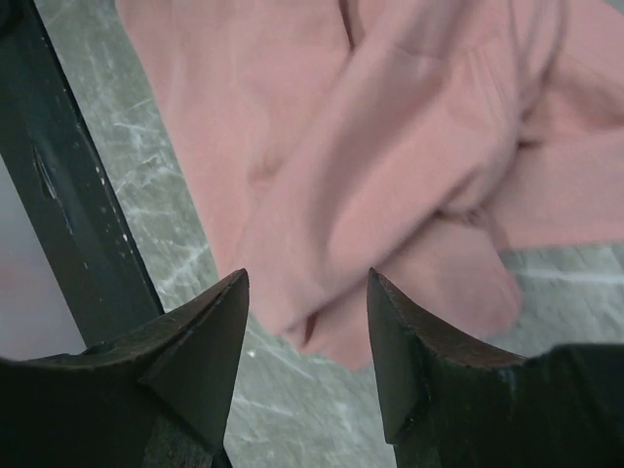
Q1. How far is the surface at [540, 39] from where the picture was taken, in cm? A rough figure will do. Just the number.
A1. 17

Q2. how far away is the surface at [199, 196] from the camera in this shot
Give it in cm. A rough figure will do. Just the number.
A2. 28

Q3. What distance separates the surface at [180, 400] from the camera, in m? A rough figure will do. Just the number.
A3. 0.08

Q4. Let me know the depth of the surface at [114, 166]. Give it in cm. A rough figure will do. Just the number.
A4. 32

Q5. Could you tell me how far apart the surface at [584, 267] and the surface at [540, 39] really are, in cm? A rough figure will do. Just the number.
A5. 11

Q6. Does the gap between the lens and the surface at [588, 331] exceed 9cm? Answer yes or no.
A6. yes

